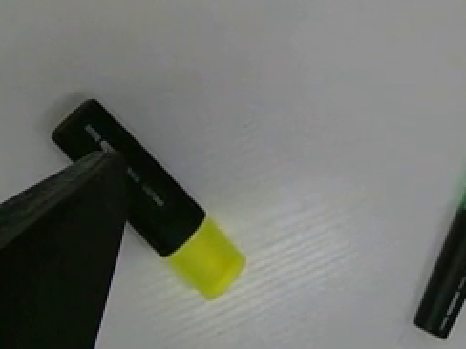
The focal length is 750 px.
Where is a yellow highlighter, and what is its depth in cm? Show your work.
Pixel: (165, 212)
Opposite edges: (70, 116), (230, 283)
Span in the image = sqrt((230 - 70)**2 + (283 - 116)**2) = 231 px
Real span ~ 10.4 cm
Distance = focal length * real span / span in the image = 750 * 10.4 / 231 = 33.8 cm
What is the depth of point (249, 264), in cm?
36.4
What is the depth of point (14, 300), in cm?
9.8
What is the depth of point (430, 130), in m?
0.427
